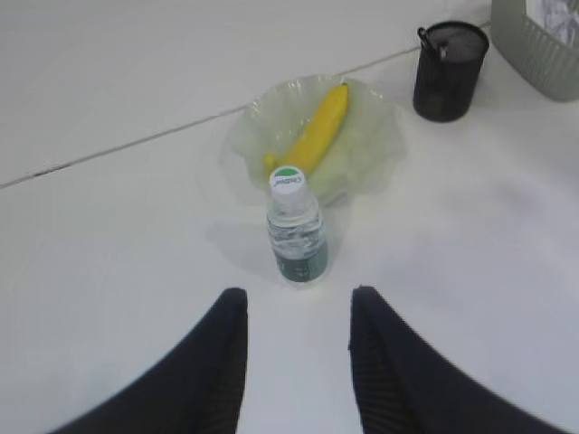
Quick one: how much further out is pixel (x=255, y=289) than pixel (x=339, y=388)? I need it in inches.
2.7
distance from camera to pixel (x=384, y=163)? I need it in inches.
23.5
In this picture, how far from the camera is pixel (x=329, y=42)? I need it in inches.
29.3
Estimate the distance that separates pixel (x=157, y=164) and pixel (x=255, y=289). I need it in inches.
9.8
